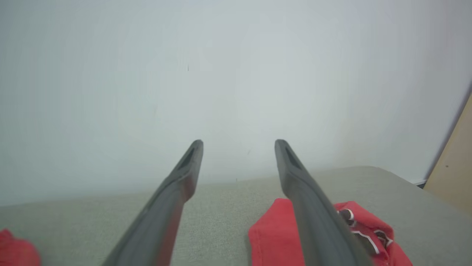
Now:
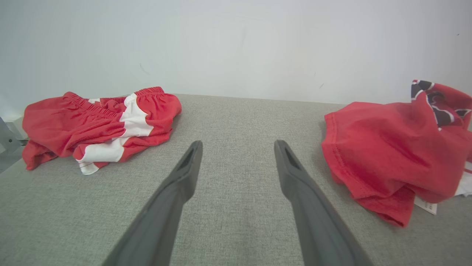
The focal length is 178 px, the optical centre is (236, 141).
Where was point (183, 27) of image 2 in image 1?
[70, 108]
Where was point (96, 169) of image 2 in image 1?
out of view
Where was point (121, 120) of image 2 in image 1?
out of view
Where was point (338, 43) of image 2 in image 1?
[253, 118]
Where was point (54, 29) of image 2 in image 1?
out of view
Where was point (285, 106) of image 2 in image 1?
[205, 207]
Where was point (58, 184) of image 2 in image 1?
out of view
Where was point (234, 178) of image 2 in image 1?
out of view
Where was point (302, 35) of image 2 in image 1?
[218, 113]
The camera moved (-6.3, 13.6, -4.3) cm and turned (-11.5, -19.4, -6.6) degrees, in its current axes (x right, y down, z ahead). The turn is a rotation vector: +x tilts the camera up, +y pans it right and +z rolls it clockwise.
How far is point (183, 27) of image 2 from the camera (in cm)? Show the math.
Same point in image 1: (70, 108)
Lens distortion: too large to triangulate
Depth by eye ≈ 51.7 cm
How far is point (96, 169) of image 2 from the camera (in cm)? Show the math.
Same point in image 1: out of view, so can't triangulate
Depth by eye ≈ 22.1 cm
